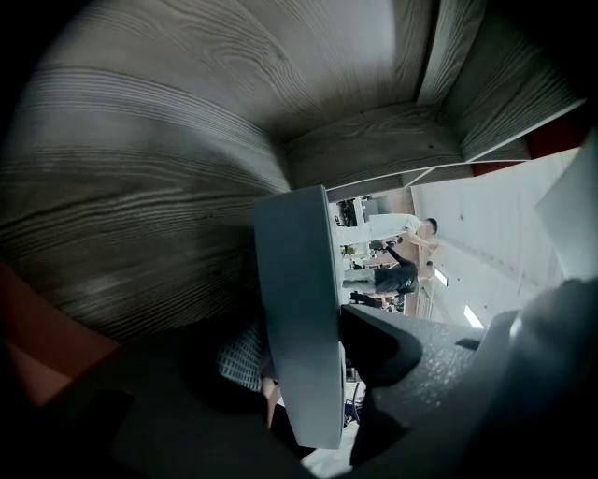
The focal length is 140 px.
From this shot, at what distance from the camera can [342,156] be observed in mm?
217

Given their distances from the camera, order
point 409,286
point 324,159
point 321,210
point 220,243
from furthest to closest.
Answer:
point 409,286 → point 324,159 → point 220,243 → point 321,210

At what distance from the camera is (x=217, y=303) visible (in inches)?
4.15

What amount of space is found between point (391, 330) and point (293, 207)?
0.085 metres

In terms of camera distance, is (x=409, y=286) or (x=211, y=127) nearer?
(x=211, y=127)

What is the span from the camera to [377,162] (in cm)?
19.3

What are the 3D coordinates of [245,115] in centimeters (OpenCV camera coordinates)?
(-7.8, -17.2, 15.2)

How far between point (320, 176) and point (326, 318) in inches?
9.02

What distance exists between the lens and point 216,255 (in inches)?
4.43

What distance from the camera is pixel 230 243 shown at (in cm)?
12.8

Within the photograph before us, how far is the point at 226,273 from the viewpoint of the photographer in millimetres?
119

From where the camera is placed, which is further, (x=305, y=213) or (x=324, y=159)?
(x=324, y=159)

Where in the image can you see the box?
(294, 309)

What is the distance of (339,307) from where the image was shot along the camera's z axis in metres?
0.085

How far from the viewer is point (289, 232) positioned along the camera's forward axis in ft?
0.296

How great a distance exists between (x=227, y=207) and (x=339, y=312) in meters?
0.134

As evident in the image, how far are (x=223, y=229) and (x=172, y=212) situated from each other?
0.048m

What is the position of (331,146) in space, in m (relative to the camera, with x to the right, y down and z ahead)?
(0.053, -0.164, 0.221)
